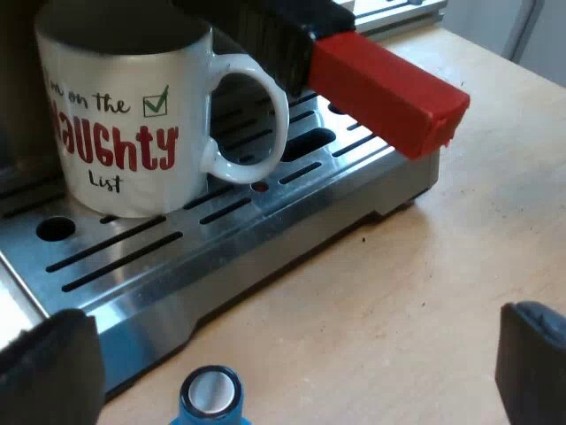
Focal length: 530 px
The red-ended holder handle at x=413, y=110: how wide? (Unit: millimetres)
Something like 23 millimetres.
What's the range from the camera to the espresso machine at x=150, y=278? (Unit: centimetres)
26.2 centimetres, roughly.
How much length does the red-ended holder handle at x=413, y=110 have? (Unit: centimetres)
Around 4.8 centimetres long.
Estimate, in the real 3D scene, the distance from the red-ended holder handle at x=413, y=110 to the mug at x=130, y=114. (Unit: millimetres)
That's roughly 149 millimetres.
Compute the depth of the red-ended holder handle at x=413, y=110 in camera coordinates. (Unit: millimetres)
The red-ended holder handle at x=413, y=110 sits about 143 millimetres away.
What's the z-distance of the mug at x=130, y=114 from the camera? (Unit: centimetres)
I'd estimate 24.6 centimetres.
